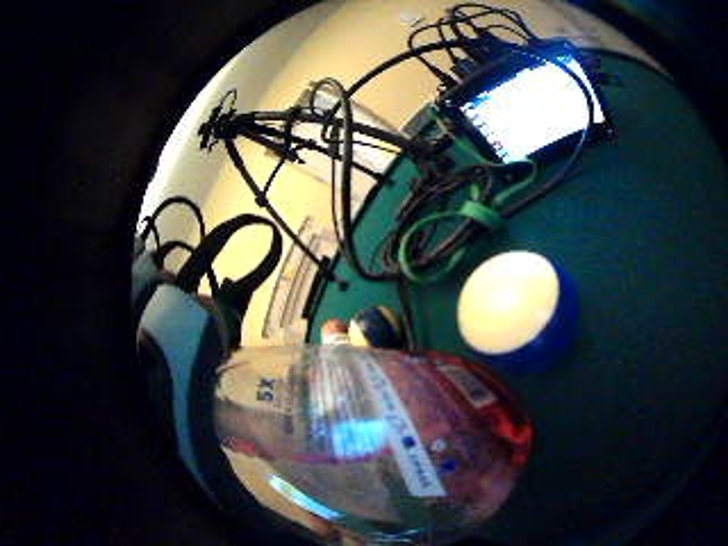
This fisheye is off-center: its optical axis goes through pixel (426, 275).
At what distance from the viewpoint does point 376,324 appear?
0.184 m
